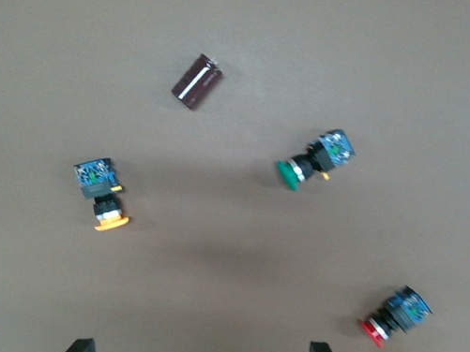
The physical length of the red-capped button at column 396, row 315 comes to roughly 3.0 in.
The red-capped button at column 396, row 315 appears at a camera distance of 17.1 in.
